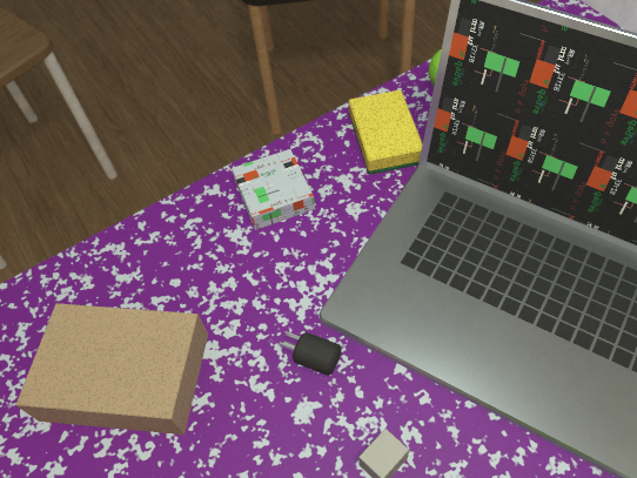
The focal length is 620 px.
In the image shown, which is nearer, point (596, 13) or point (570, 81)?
point (570, 81)

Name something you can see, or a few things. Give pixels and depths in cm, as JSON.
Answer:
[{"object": "sponge", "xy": [384, 132], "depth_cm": 74.9}, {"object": "laptop", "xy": [554, 235], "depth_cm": 66.7}, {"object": "box", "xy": [273, 189], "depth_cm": 71.2}, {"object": "block", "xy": [383, 457], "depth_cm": 53.1}]

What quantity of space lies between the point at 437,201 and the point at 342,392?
0.815 ft

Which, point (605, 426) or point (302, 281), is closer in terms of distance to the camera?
point (605, 426)

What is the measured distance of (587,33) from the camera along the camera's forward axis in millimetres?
544

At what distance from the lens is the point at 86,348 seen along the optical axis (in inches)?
23.28

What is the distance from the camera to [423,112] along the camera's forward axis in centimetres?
80.2

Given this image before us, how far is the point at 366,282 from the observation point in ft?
2.13

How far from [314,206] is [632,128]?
0.34m

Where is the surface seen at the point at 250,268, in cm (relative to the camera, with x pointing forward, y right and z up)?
(68.5, -7.5, -3.3)

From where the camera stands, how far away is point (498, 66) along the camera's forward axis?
60.8 cm

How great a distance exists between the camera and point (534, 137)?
0.63 meters

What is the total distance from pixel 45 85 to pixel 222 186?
1558mm

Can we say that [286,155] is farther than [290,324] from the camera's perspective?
Yes

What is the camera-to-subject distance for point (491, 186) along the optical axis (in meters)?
0.70

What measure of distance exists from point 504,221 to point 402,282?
14.0 centimetres

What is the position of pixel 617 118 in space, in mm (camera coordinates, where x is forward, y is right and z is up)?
(574, 281, 114)

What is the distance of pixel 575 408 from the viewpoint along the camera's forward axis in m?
0.56
